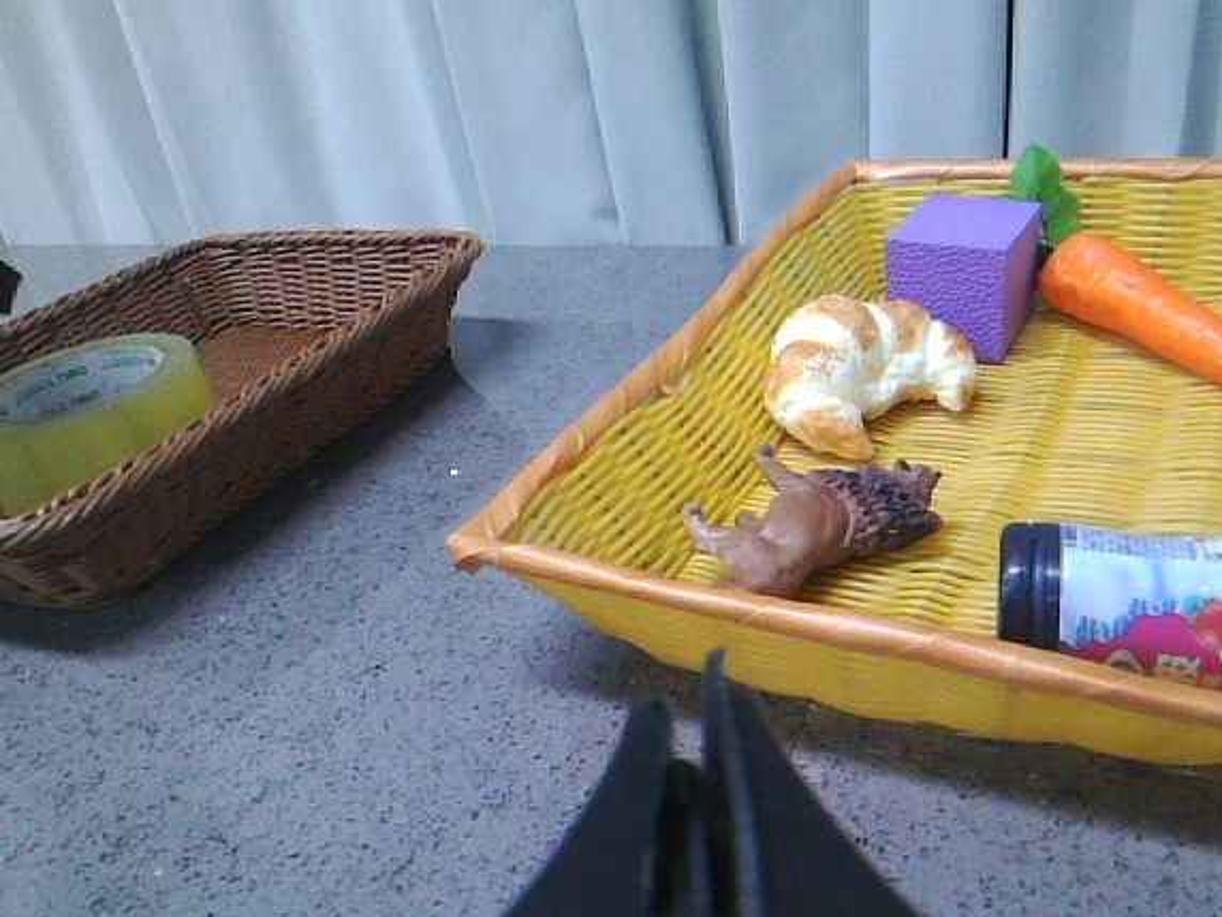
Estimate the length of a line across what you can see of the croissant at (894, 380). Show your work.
Real size ~ 9.5 cm
Edges: (769, 369), (973, 388)
Apparent size = sqrt((973 - 769)**2 + (388 - 369)**2) = 205 px
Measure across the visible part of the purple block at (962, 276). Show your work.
Real size ~ 7.3 cm
Edges: (887, 270), (1032, 283)
Apparent size = sqrt((1032 - 887)**2 + (283 - 270)**2) = 146 px
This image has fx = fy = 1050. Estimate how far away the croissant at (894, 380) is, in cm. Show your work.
Depth = focal length * real size / apparent size = 1050 * 9.5 / 205 = 48.7 cm
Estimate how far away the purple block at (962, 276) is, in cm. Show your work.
Depth = focal length * real size / apparent size = 1050 * 7.3 / 146 = 52.5 cm
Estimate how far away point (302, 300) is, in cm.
68.9
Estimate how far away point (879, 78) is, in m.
0.677
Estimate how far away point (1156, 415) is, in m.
0.468
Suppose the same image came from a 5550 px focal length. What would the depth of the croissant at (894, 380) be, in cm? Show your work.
Depth = focal length * real size / apparent size = 5550 * 9.5 / 205 = 257.2 cm
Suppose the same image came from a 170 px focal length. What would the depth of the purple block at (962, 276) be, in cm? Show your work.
Depth = focal length * real size / apparent size = 170 * 7.3 / 146 = 8.5 cm
